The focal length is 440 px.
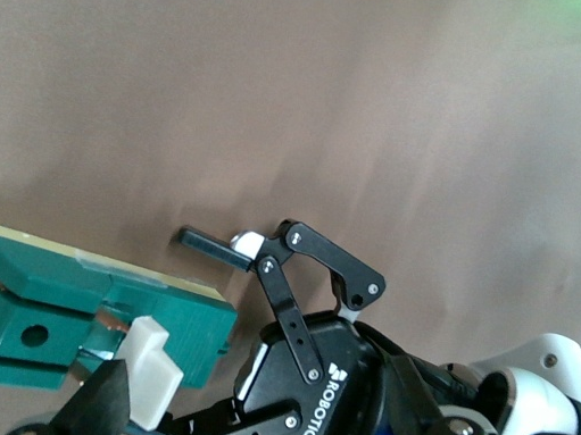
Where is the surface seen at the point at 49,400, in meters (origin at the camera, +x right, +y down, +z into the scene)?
(-0.114, 0.086, 0.207)

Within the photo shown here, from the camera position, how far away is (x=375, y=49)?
0.851ft

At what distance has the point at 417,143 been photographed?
0.983 feet

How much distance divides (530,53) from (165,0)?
291 mm

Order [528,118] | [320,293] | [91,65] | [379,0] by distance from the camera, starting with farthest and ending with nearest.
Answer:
[528,118], [320,293], [379,0], [91,65]

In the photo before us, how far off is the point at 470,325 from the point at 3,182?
0.37 meters

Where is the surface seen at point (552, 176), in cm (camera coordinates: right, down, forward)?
(24.4, -3.8, 40.9)

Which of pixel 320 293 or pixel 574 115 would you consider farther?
pixel 574 115

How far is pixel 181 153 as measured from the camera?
0.696ft

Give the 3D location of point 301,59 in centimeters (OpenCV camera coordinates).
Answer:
(0.6, -8.5, 23.4)

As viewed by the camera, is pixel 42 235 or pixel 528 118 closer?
pixel 42 235

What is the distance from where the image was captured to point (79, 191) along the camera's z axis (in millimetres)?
191

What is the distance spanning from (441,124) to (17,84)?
0.26m

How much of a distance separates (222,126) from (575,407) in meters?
0.20

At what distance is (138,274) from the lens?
201 millimetres

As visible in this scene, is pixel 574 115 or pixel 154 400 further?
pixel 574 115

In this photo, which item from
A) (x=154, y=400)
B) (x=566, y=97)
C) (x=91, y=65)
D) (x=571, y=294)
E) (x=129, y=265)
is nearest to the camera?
(x=154, y=400)

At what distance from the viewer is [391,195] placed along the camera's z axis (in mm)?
299

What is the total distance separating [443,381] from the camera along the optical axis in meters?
0.20

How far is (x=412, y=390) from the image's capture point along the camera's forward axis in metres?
0.12

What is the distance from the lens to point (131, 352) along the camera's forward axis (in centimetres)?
15.7

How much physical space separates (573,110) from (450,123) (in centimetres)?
17.4

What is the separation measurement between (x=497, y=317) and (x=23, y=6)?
1.401 feet
